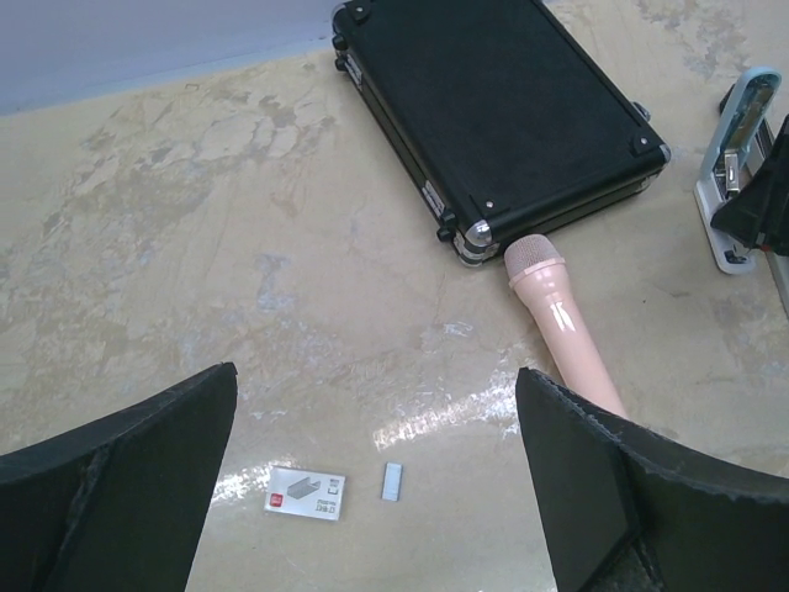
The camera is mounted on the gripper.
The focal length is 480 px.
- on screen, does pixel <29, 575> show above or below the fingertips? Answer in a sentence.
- In the picture, pixel <29, 575> is below the fingertips.
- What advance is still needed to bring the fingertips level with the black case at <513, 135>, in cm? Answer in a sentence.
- The forward offset of the black case at <513, 135> from the gripper's fingertips along the gripper's axis is 30.2 cm.
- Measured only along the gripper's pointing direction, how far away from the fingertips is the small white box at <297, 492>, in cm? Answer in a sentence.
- Along the tool axis, the small white box at <297, 492> sits beyond the tool tip by 4.4 cm.
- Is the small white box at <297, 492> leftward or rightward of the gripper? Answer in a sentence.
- To grasp the small white box at <297, 492>, the jaws have to slide left.
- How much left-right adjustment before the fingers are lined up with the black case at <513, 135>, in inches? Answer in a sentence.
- Centering the tool tip on the black case at <513, 135> calls for a sideways translation of 4.2 in to the right.
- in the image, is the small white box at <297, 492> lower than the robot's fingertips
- Yes.
